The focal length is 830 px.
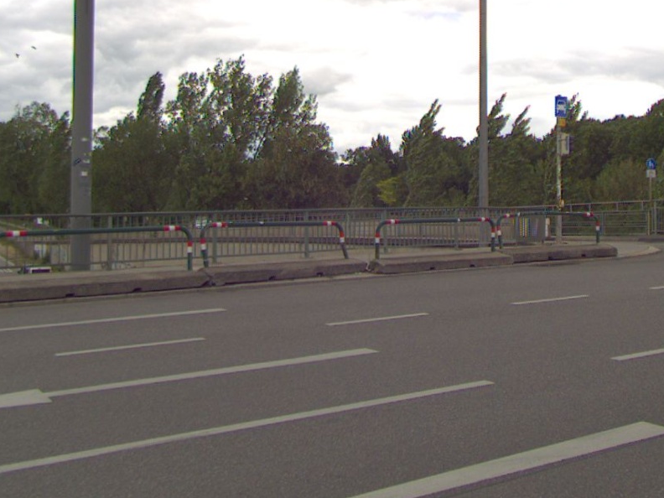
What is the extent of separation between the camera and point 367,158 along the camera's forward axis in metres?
54.4

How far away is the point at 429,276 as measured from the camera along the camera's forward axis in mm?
13690

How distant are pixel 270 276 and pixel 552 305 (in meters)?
5.25

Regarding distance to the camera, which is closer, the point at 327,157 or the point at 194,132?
the point at 327,157

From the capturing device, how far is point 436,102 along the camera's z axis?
1888 inches

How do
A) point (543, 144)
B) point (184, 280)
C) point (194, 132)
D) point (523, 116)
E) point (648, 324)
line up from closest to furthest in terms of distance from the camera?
point (648, 324) → point (184, 280) → point (543, 144) → point (523, 116) → point (194, 132)

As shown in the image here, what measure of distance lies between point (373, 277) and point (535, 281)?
264 cm

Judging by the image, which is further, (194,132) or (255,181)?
(194,132)

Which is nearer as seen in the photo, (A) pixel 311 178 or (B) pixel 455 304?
(B) pixel 455 304

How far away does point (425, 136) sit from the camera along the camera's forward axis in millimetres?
47500

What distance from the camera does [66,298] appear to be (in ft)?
37.6

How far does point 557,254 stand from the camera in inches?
691

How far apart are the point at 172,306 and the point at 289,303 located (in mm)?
1479

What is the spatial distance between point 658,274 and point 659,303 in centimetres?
351

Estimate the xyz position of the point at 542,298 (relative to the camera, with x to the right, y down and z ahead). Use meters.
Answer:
(2.80, 0.63, 11.01)

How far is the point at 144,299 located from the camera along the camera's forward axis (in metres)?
11.3

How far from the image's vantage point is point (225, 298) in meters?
11.3

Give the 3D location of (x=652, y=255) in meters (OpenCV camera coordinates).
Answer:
(6.76, 0.13, 17.23)

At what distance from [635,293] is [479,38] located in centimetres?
1726

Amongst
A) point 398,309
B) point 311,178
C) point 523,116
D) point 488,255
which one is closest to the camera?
point 398,309

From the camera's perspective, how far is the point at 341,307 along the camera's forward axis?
33.4 ft

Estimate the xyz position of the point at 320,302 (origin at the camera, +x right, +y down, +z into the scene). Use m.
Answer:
(-0.14, 0.65, 10.70)

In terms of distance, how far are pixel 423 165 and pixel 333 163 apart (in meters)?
12.2
